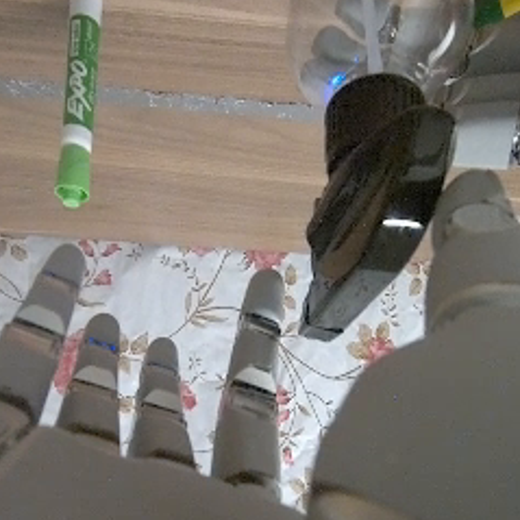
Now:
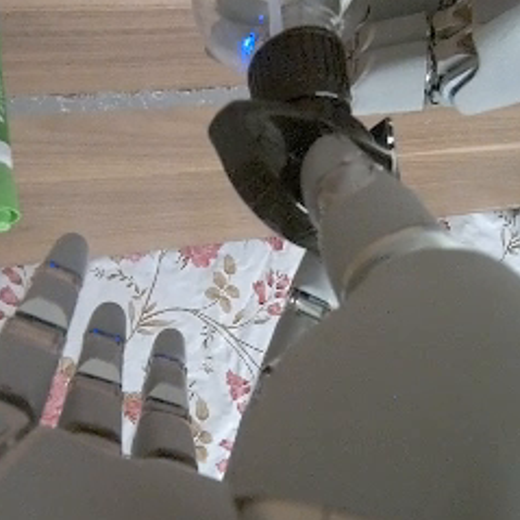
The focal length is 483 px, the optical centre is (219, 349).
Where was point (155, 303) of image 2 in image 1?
[212, 298]
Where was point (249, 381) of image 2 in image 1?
[290, 392]
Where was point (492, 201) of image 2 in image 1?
out of view
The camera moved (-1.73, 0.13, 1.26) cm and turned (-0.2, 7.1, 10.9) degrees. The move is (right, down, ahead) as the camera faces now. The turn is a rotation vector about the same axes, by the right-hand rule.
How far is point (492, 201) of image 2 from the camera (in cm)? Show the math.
In image 1: out of view, so can't triangulate
Depth by eye ≈ 71.1 cm
